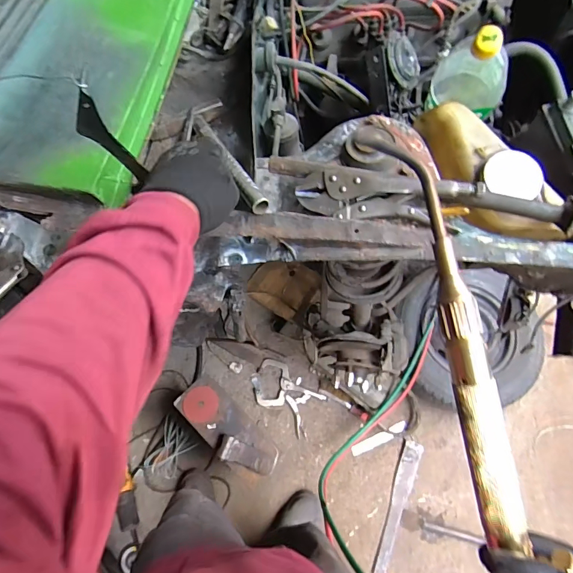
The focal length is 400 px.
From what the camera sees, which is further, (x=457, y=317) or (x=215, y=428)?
(x=215, y=428)

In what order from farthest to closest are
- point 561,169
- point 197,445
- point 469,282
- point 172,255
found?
1. point 469,282
2. point 197,445
3. point 561,169
4. point 172,255

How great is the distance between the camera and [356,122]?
563 millimetres

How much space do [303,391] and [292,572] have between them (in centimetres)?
102.5

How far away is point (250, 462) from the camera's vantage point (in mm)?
1072

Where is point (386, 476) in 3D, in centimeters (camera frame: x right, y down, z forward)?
(34.3, 65.0, 135.2)

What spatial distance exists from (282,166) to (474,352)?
13.79 inches

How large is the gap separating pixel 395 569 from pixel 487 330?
0.851 meters

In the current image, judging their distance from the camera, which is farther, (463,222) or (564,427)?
(564,427)

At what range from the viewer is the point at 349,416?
1403 mm

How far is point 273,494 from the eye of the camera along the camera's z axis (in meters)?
1.312

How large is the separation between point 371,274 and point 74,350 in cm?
61.7

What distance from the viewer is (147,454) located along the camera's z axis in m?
1.313

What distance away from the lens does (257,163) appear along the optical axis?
0.578m

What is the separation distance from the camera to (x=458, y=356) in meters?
0.265

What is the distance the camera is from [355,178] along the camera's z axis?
1.588 feet

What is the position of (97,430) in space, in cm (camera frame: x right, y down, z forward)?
(-11.2, 8.5, 23.6)

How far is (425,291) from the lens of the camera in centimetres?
138.1

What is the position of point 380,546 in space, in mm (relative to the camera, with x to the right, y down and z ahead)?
(305, 840, 1276)

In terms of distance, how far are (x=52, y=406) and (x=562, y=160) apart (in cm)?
68.9

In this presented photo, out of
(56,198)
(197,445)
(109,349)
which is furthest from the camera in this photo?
(197,445)

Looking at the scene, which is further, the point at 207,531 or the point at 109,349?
the point at 207,531

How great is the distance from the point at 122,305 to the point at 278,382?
47.03 inches
